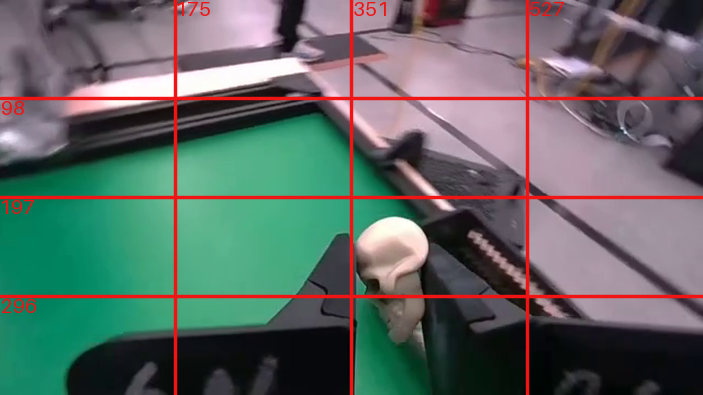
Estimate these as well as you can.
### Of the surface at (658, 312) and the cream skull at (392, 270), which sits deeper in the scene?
The surface at (658, 312)

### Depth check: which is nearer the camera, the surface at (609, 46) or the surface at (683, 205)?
The surface at (683, 205)

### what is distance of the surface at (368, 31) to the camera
288 cm

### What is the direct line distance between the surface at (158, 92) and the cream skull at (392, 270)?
46 cm

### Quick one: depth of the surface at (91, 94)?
42 cm

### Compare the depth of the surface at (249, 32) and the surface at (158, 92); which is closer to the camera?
The surface at (158, 92)

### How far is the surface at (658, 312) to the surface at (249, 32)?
287 cm

